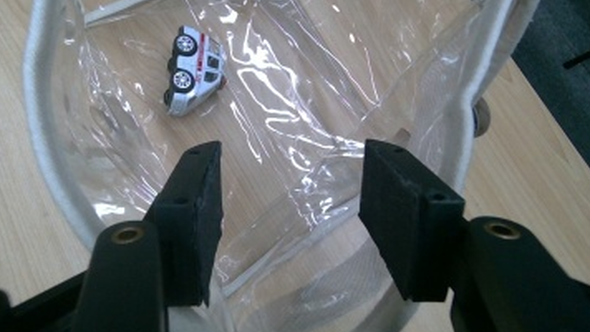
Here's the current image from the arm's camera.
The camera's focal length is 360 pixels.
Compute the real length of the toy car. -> Roughly 5.6 cm
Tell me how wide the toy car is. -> Roughly 3.9 cm
